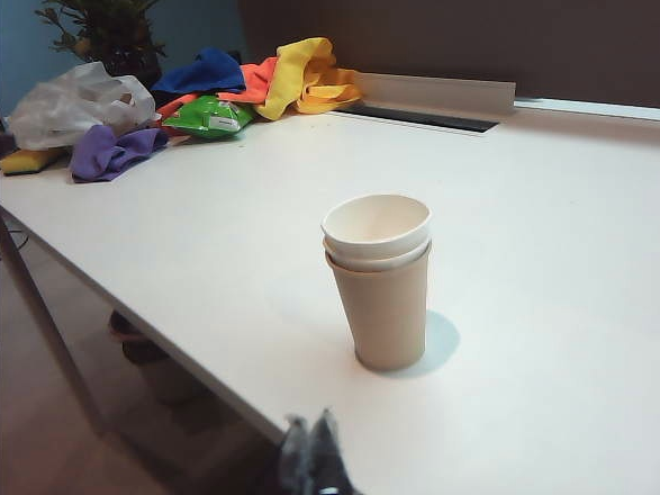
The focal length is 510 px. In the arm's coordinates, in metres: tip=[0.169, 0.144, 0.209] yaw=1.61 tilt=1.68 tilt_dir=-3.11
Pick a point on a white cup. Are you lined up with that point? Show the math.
White cup: at (370, 227)
Spot straight below the gripper: below the image
Offset right in the image ~ 0.001 m
Offset up in the image ~ 0.276 m
Image right, in the arm's axes = (cos(yaw), sin(yaw)) = (cos(1.61), sin(1.61)) = (-0.039, 0.999)
Image up, in the arm's axes = (-sin(yaw), cos(yaw)) = (-0.999, -0.039)
Move = offset right * image right + offset up * image up = 0.001 * (-0.039, 0.999) + 0.276 * (-0.999, -0.039) = (-0.276, -0.010) m
Target = tip + move = (0.169, 0.144) + (-0.276, -0.010) = (-0.107, 0.134) m
Distance to move = sqrt((-0.276)**2 + (-0.010)**2) = 0.276 m
Lined up (within 0.02 m)? 0.276 >= 0.02, so no
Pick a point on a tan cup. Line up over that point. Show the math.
Tan cup: at (385, 303)
Spot straight below the gripper: below the image
Offset right in the image ~ 0.008 m
Offset up in the image ~ 0.215 m
Image right, in the arm's axes = (cos(yaw), sin(yaw)) = (cos(1.61), sin(1.61)) = (-0.039, 0.999)
Image up, in the arm's axes = (-sin(yaw), cos(yaw)) = (-0.999, -0.039)
Move = offset right * image right + offset up * image up = 0.008 * (-0.039, 0.999) + 0.215 * (-0.999, -0.039) = (-0.215, 0.000) m
Target = tip + move = (0.169, 0.144) + (-0.215, 0.000) = (-0.046, 0.144) m
Distance to move = sqrt((-0.215)**2 + 0.000**2) = 0.215 m
Lined up to begin with (within 0.02 m)? 0.215 >= 0.02, so no
